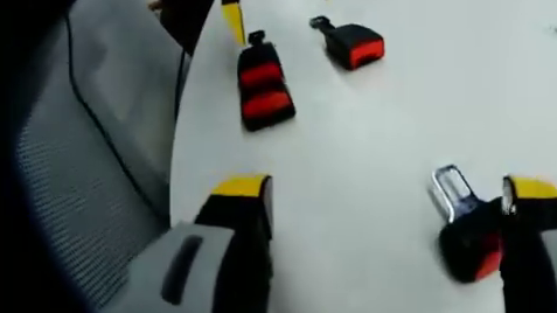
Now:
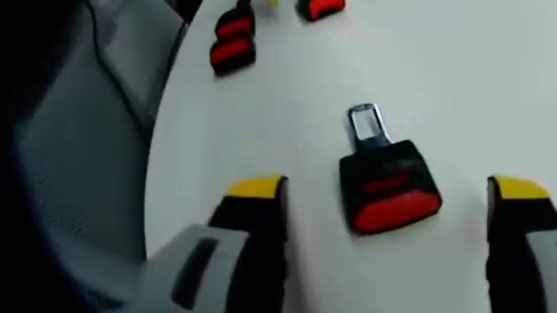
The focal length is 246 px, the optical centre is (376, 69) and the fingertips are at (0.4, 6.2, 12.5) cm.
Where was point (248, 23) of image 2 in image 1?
[277, 69]
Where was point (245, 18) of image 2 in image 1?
[272, 61]
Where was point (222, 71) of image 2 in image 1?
[254, 126]
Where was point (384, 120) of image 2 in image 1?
[468, 181]
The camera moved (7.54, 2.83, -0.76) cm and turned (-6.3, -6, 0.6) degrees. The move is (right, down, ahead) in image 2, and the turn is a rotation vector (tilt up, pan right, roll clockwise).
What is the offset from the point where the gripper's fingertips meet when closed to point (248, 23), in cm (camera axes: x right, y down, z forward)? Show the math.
Match in image 1: (277, 69)
Lens distortion: too large to triangulate
Depth by eye ≈ 26.7 cm
Right of the camera ≈ -15.6 cm
Down from the camera ≈ -5.6 cm
Offset = (right, down, depth) − fingertips = (-15.6, -5.6, 26.7) − (0.4, 6.2, 12.5) = (-16.0, -11.8, 14.2) cm
Between the fingers? no
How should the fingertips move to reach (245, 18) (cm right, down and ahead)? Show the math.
Match in image 1: (272, 61)
Lens distortion: too large to triangulate
Depth by eye ≈ 26.5 cm
Right of the camera ≈ -15.9 cm
Down from the camera ≈ -6.3 cm
Offset = (right, down, depth) − fingertips = (-15.9, -6.3, 26.5) − (0.4, 6.2, 12.5) = (-16.3, -12.5, 14.0) cm
Between the fingers? no
